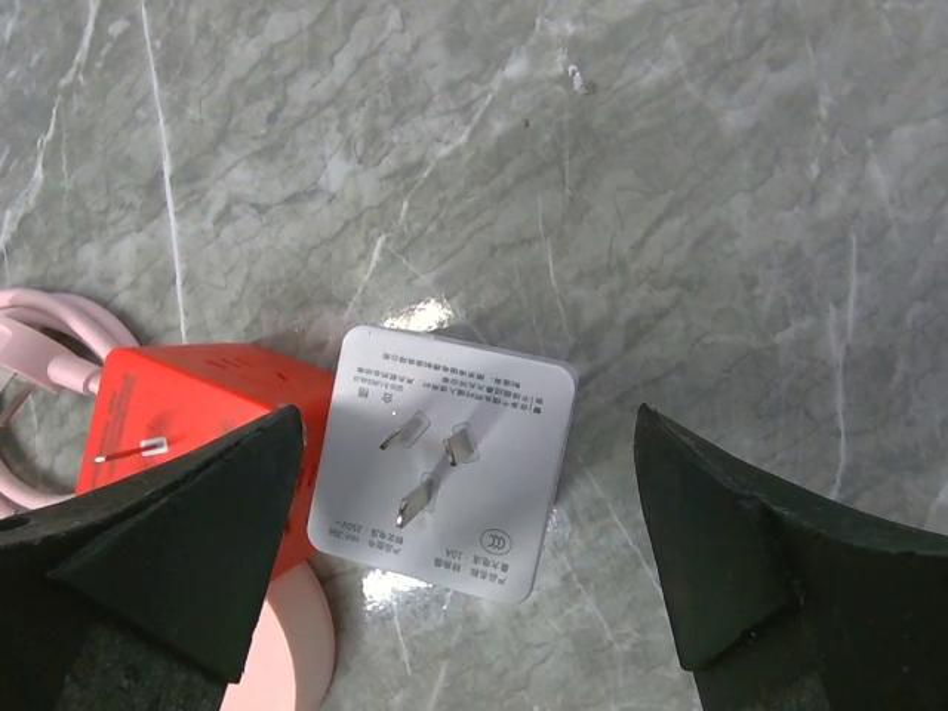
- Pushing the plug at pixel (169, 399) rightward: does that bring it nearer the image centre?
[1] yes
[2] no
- [1] yes
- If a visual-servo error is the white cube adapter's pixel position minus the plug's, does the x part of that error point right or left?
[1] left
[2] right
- [2] right
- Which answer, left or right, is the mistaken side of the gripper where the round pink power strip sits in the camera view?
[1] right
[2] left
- [1] right
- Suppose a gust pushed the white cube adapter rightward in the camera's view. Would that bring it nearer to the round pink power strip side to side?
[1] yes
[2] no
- [2] no
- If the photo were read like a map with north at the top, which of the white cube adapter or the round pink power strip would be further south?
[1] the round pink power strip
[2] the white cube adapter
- [1] the round pink power strip
